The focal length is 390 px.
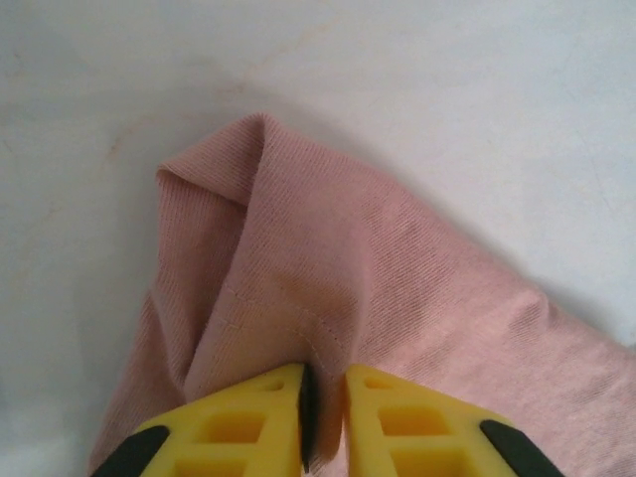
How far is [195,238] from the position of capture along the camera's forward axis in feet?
0.264

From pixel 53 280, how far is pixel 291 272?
0.156ft

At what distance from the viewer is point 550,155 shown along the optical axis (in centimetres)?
10.7

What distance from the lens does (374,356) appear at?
9.4cm

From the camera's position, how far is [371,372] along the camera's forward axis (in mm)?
84

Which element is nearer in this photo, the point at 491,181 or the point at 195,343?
the point at 195,343

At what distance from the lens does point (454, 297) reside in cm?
9.8

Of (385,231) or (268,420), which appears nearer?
(268,420)

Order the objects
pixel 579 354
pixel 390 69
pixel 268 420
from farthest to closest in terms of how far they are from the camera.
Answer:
pixel 579 354, pixel 390 69, pixel 268 420

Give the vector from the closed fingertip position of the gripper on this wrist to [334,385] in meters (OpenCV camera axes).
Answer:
(0.002, -0.005, -0.014)

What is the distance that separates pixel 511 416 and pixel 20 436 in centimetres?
12.6

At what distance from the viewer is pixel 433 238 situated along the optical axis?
0.095m

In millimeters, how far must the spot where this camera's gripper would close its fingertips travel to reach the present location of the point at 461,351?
38

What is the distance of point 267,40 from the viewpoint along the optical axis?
8.0 centimetres

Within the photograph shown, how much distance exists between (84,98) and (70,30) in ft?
0.039

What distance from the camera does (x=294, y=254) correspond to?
0.078 metres

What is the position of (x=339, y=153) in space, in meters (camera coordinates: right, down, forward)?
(0.004, -0.018, 0.085)

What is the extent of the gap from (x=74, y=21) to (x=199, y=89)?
0.078 ft

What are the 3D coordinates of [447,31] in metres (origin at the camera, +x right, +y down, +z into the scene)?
(0.030, -0.049, 0.091)

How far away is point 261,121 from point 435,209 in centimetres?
4.9

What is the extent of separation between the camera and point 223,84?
0.079 m

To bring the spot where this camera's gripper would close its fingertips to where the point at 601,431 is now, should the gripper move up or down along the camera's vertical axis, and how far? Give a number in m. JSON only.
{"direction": "down", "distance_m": 0.030}

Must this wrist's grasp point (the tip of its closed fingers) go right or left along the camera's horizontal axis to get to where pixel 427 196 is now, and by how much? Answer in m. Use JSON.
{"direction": "right", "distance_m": 0.026}

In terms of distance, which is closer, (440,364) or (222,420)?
(222,420)

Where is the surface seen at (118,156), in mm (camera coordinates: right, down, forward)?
(-39, -16, 76)

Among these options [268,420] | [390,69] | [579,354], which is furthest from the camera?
[579,354]

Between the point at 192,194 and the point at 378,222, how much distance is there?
4.1 centimetres
